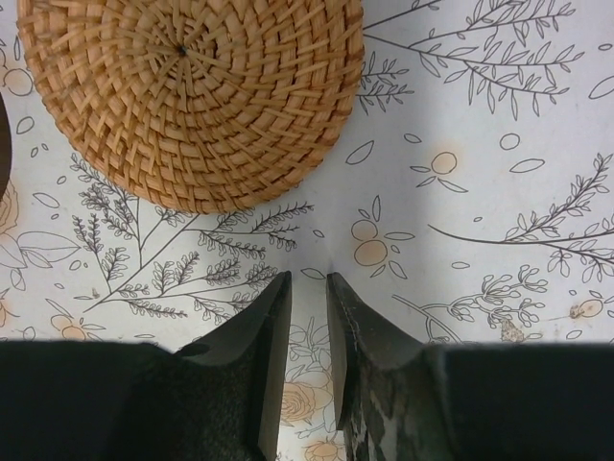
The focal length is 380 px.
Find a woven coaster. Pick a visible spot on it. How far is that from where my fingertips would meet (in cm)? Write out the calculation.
Where the fingertips would meet: at (308, 281), depth ≈ 14.9 cm
Woven coaster: at (205, 105), depth ≈ 12.1 cm
Ahead = object depth - fingertip depth = 12.1 - 14.9 = -2.8 cm
Right of the fingertips ≈ -3.3 cm
Down from the fingertips ≈ -6.1 cm
Straight-line distance = √(ahead² + right² + down²) = √((-2.8)² + (-3.3)² + (-6.1)²) = 7.5 cm
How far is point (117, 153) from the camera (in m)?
0.129
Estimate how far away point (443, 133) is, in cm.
12.6
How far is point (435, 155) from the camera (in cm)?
13.0
